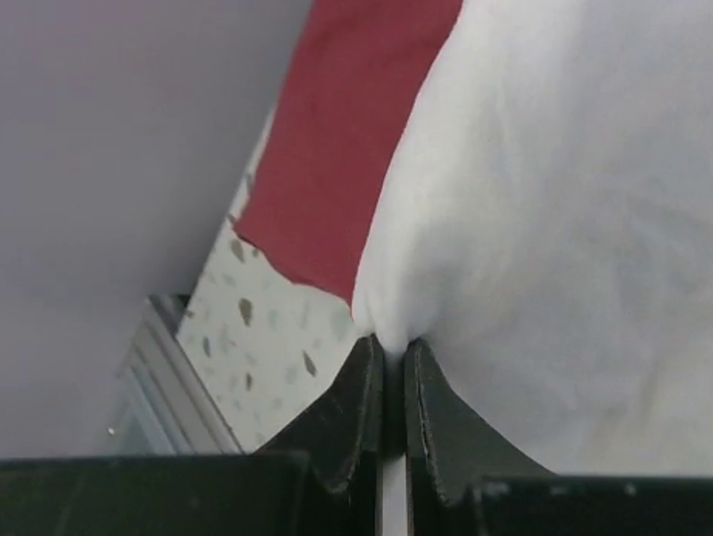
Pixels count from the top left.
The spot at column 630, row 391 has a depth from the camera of 19.2 centimeters.
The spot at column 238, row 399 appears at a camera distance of 43.5 centimeters.
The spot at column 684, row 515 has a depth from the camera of 3.0 centimeters.
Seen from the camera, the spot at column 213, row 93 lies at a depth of 41.3 centimeters.
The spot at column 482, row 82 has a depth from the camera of 15.0 centimeters.
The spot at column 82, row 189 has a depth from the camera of 40.8 centimeters.
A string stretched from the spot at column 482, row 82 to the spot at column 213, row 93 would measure 29.9 centimeters.
